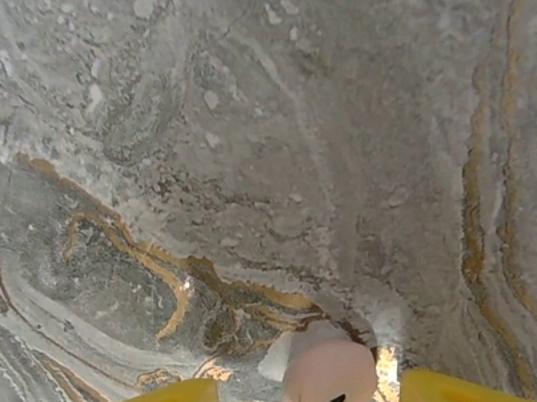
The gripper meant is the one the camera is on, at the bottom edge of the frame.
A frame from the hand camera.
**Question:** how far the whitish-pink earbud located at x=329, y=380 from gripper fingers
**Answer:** I'd put it at 0.5 cm.

